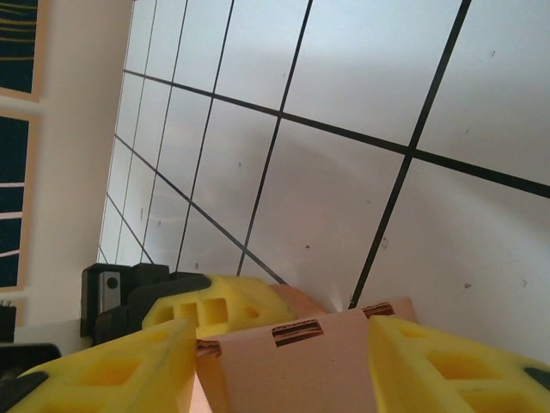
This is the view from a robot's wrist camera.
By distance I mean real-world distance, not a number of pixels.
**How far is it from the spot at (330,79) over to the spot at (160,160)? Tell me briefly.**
Around 25.6 centimetres, point to point.

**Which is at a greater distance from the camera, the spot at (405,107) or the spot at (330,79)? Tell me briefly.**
That's the spot at (330,79).

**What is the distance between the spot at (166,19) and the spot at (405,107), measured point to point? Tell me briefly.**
Around 34.7 centimetres, point to point.

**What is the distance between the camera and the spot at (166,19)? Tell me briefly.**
39.2 centimetres or so.

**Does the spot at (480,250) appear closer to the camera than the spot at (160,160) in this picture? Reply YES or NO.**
YES

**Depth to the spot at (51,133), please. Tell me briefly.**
About 54.6 centimetres.

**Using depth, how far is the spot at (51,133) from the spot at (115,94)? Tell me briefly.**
Somewhere around 12.0 centimetres.

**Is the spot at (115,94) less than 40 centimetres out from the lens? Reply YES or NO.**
NO

